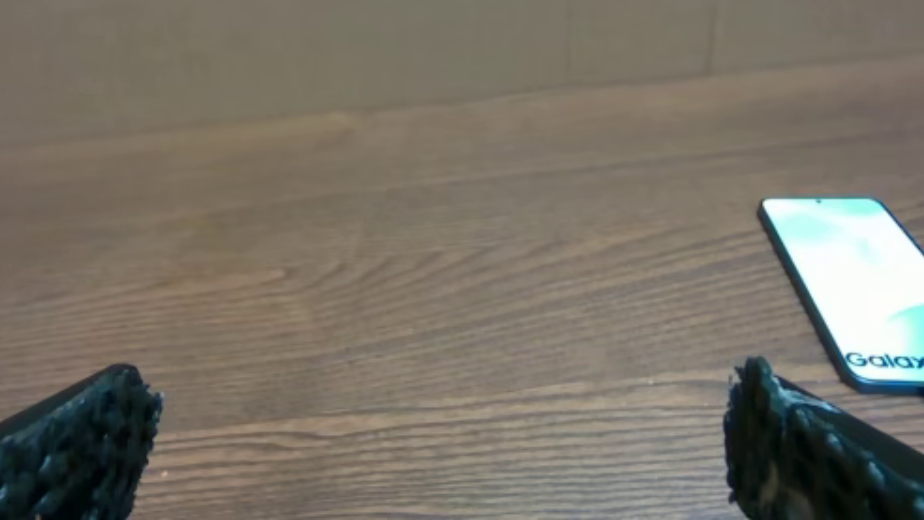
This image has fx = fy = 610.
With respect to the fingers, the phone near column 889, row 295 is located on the right.
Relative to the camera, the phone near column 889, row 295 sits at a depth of 33 cm.
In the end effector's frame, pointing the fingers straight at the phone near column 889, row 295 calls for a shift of 24 cm to the right and 13 cm down.
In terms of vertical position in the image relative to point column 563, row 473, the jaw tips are further up.
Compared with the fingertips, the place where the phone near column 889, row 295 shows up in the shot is higher.
